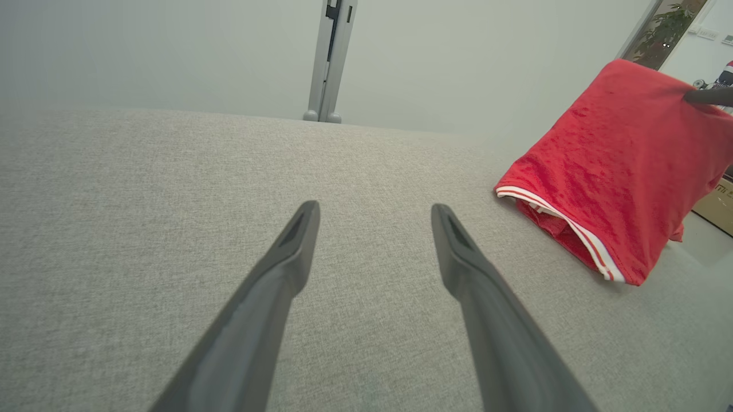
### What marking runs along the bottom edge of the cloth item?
White stripes run along its lower edge.

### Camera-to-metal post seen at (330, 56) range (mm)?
714 millimetres

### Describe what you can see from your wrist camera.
Two grey gripper fingers reach up from the bottom over a light grey, fabric-like surface. On the right, a red cloth item with white trim is being held up by something dark at the edge of the view. Behind the surface are a pale panel and a metal post, with a bit of the room showing at the top right.

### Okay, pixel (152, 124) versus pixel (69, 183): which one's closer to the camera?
pixel (69, 183)

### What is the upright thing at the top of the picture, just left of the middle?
A grey metal post

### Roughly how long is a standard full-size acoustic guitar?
About one metre

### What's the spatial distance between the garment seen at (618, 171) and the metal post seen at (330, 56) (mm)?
647 millimetres

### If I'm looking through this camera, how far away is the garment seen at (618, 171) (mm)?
305 millimetres

